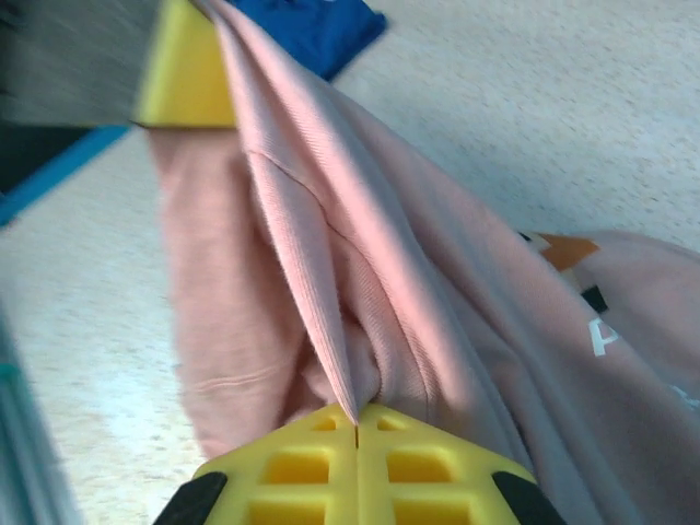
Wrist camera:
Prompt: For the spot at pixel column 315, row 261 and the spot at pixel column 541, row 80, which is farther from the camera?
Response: the spot at pixel column 541, row 80

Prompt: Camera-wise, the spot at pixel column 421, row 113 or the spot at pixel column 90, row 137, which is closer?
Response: the spot at pixel column 421, row 113

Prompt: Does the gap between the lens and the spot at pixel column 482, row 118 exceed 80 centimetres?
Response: no

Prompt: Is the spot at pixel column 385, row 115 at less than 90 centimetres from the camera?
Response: yes

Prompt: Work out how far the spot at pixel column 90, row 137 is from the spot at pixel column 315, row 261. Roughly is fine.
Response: approx. 68 centimetres

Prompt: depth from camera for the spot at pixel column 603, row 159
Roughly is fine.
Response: approx. 34 centimetres

